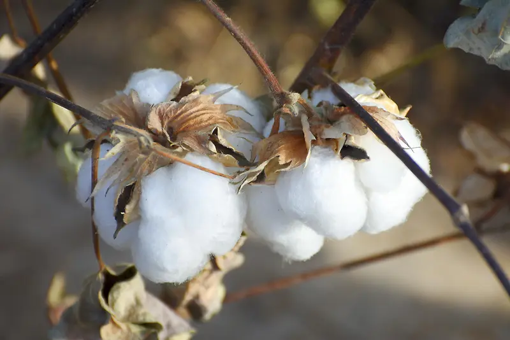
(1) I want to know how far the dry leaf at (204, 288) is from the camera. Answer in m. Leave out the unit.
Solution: 0.365
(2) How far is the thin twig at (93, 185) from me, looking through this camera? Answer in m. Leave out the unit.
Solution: 0.288
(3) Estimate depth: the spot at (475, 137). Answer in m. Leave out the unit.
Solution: 0.437
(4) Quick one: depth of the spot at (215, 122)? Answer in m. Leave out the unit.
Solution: 0.292
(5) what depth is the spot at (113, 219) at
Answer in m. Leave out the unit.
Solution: 0.295
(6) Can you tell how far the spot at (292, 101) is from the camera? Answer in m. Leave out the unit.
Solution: 0.278
